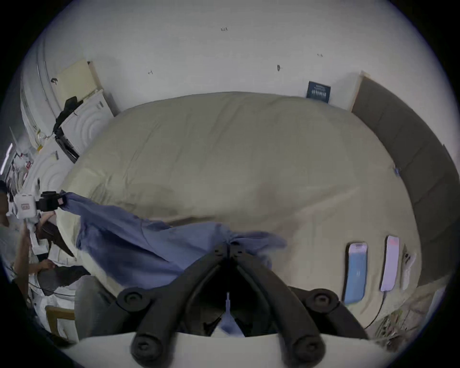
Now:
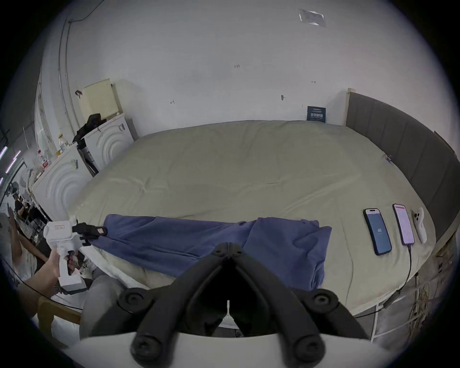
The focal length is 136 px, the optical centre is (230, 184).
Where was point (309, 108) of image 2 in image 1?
[311, 83]
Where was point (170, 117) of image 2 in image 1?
[149, 88]
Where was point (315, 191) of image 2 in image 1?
[291, 212]
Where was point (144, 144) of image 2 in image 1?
[120, 122]
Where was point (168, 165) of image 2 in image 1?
[131, 155]
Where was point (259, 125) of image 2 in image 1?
[245, 100]
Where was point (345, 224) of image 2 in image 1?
[315, 265]
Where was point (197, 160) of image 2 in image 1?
[159, 150]
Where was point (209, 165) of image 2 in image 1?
[169, 158]
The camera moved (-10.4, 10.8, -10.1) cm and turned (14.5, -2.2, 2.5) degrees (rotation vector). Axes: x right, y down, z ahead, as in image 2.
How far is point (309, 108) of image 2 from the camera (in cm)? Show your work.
Same point in image 1: (311, 83)
Lens distortion: too large to triangulate
Depth by eye ~ 90.0 cm
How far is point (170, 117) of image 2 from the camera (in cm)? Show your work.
Same point in image 1: (149, 88)
Lens distortion: too large to triangulate
Depth by eye ~ 116.2 cm
